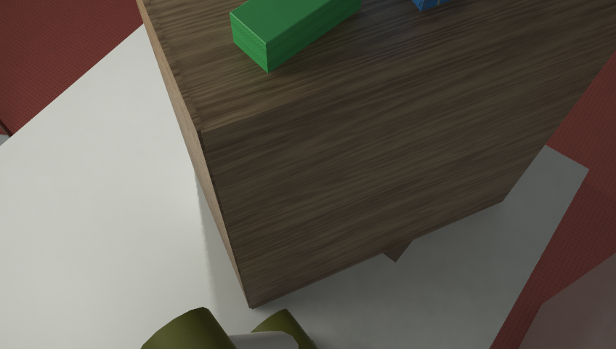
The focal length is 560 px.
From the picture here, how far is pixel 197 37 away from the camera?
1.676ft

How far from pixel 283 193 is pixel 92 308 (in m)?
0.517

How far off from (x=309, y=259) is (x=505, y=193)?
1.340 ft

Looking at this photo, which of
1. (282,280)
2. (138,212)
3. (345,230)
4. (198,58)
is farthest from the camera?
(138,212)

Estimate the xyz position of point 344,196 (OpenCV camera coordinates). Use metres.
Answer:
(0.047, 0.028, 0.708)

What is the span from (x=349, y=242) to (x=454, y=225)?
265 mm

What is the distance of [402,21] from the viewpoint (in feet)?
1.719

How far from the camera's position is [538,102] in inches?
28.25

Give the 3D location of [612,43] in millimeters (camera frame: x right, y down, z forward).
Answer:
(360, -155, 660)

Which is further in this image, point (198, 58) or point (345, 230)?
point (345, 230)

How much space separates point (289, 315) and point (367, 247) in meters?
0.194

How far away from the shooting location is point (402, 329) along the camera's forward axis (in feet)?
3.098

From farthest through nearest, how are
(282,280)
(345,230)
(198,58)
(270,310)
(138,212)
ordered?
(138,212) → (270,310) → (282,280) → (345,230) → (198,58)

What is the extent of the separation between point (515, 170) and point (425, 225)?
0.175 meters

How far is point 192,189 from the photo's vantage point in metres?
1.064

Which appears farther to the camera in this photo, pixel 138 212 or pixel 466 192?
pixel 138 212

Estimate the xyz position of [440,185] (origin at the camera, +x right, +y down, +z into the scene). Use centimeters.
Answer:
(19.7, 1.6, 82.7)

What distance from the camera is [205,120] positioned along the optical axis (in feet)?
1.536

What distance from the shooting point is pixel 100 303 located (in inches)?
37.72

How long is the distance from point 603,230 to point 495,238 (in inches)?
36.78

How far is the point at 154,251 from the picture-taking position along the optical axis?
1004 millimetres

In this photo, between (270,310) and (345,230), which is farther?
(270,310)

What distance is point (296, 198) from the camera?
0.649 m
